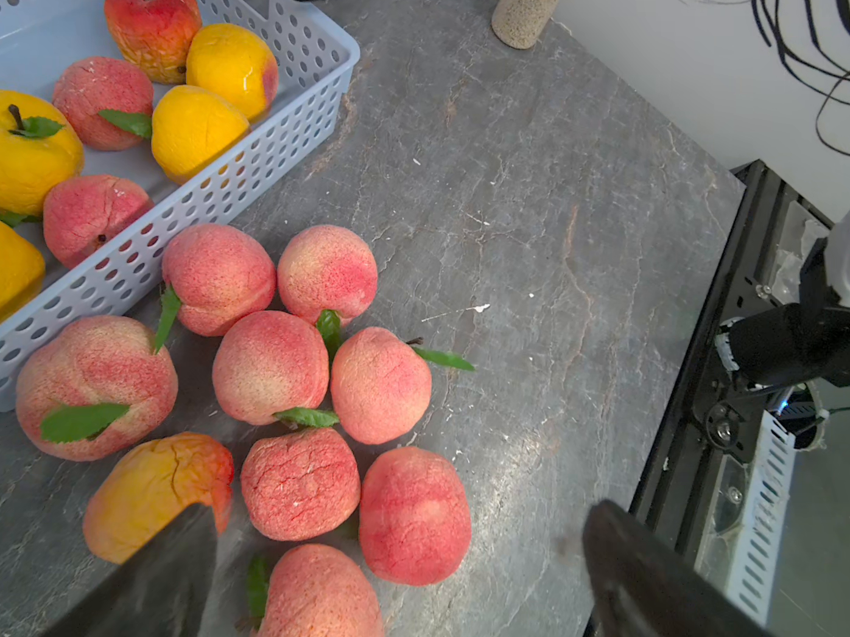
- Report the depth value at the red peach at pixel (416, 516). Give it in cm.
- Approximately 22.8 cm.
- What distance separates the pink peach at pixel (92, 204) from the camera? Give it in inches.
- Close to 9.8 in.
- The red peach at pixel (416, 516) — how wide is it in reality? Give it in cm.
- The red peach at pixel (416, 516): about 6.5 cm.
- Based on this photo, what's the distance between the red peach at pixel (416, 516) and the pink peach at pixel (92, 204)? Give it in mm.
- My estimate is 260 mm.
